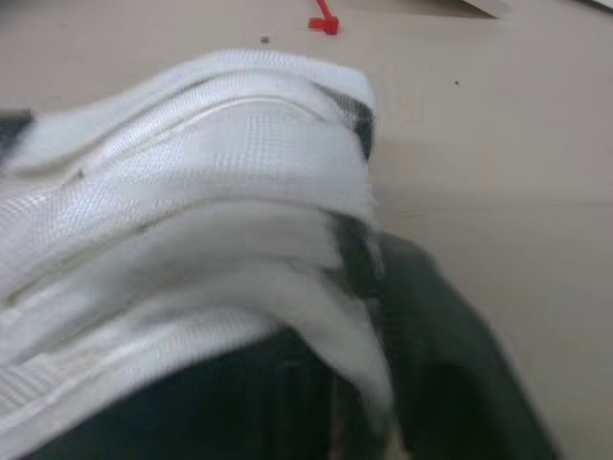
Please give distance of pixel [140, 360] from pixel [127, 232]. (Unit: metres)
Straight line: 0.021 metres.
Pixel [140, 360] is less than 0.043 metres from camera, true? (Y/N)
N
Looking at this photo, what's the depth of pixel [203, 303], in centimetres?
6.1 centimetres.
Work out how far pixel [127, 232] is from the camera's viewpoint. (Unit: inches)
The camera is 2.4 inches from pixel [127, 232].
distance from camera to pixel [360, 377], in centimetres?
That's 6.3 centimetres.
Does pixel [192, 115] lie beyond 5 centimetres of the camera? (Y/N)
Y
